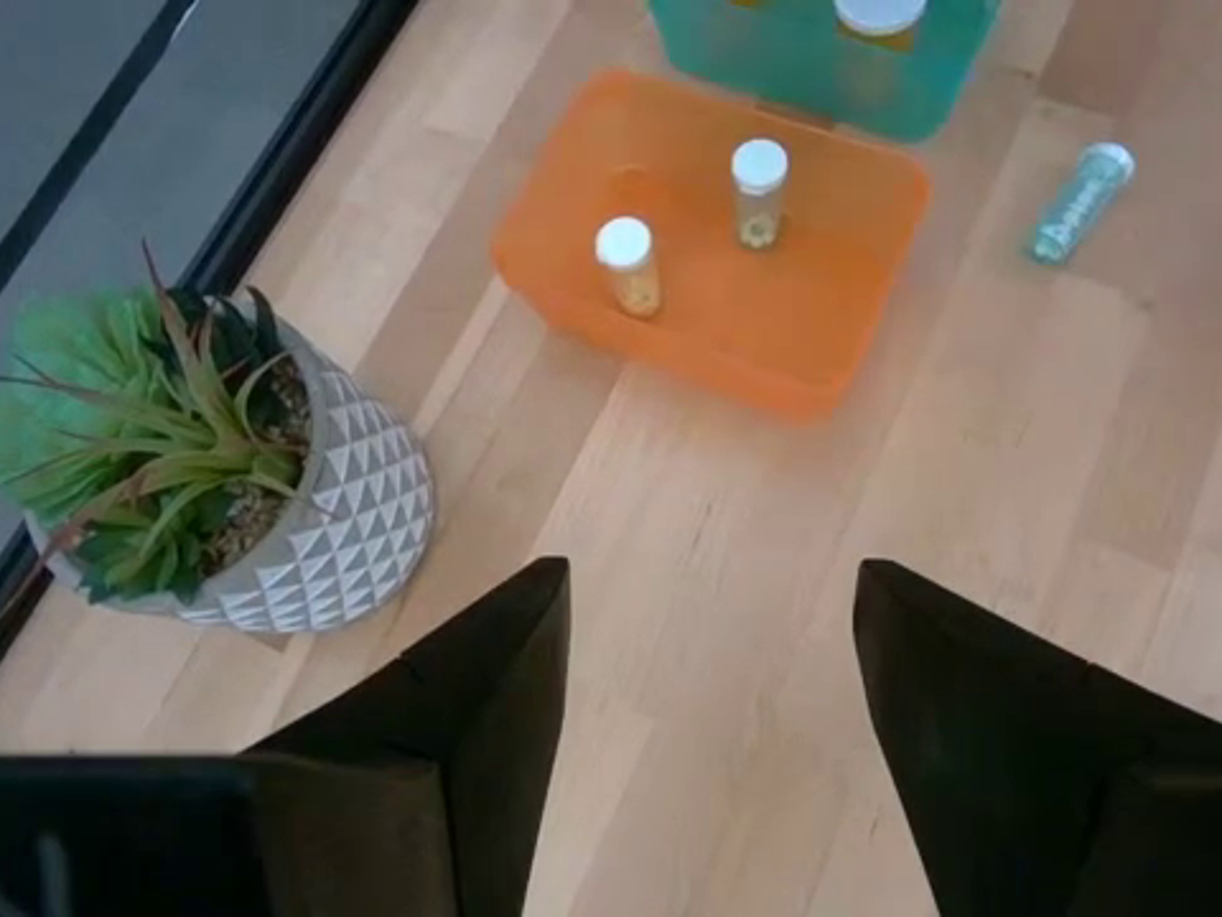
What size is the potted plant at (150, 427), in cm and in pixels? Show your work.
Physical size ≈ 18.4 cm
Opposite edges: (24, 310), (355, 617)
Size in pixels = sqrt((355 - 24)^2 + (617 - 310)^2) = 451 px
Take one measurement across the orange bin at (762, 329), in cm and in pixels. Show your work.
Physical size ≈ 13.5 cm
Opposite edges: (655, 365), (753, 108)
Size in pixels = sqrt((753 - 655)^2 + (365 - 108)^2) = 275 px
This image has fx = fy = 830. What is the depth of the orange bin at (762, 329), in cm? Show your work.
Distance = focal length * physical size / size in pixels = 830 * 13.5 / 275 = 40.7 cm
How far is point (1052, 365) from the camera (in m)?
0.415
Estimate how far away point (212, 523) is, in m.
0.306
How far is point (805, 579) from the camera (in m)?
0.401
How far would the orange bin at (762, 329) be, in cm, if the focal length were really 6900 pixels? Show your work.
Distance = focal length * physical size / size in pixels = 6900 * 13.5 / 275 = 338.7 cm
